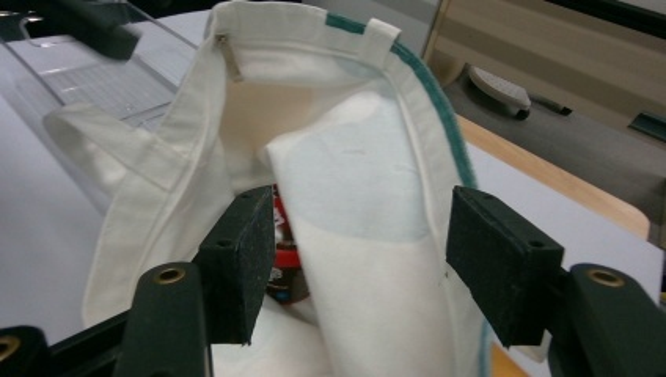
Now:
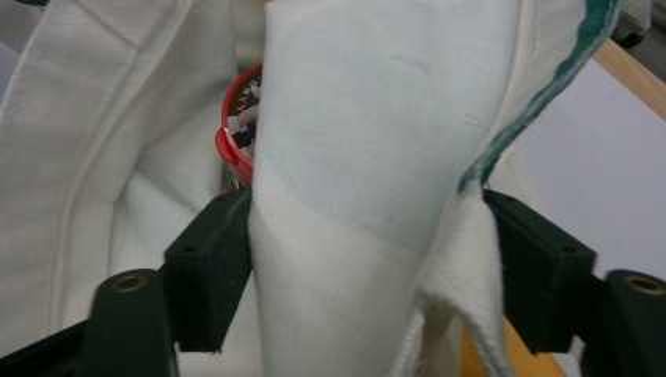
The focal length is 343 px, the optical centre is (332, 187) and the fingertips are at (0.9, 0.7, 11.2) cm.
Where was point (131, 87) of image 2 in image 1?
[164, 214]
